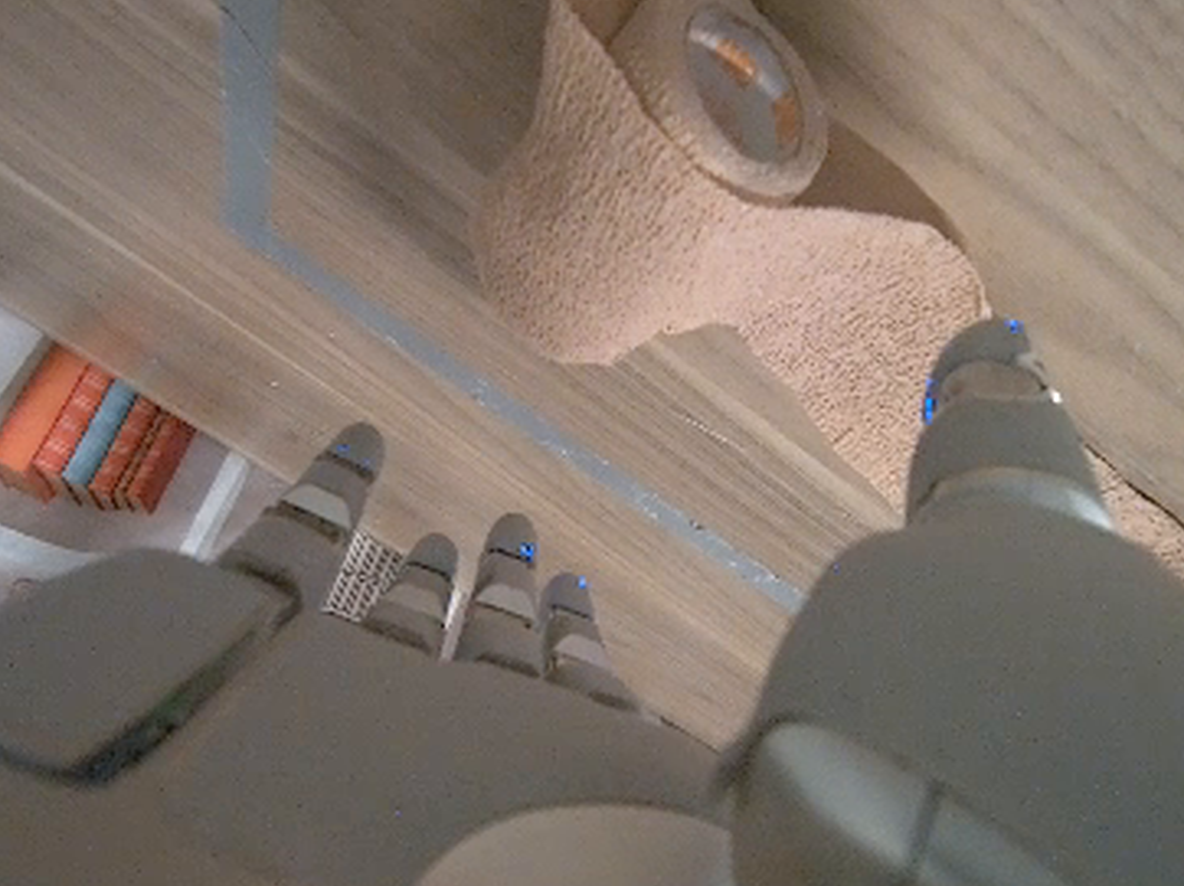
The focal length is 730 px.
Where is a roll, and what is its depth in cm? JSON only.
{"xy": [793, 152], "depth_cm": 14.9}
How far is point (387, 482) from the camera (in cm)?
44.1
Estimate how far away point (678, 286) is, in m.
0.167
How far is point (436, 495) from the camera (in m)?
0.427
